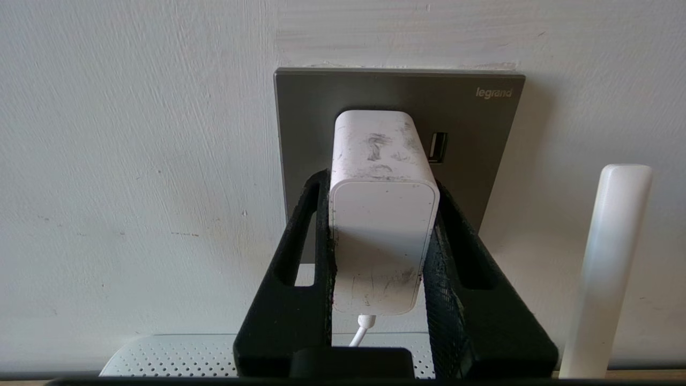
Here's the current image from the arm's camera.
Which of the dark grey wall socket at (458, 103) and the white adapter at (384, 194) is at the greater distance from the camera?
The dark grey wall socket is farther.

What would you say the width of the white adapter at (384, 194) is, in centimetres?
Close to 3.0 centimetres.

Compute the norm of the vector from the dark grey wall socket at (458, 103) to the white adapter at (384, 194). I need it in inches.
I get 2.3 inches.

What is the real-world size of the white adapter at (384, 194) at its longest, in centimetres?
I'd guess 7.2 centimetres.

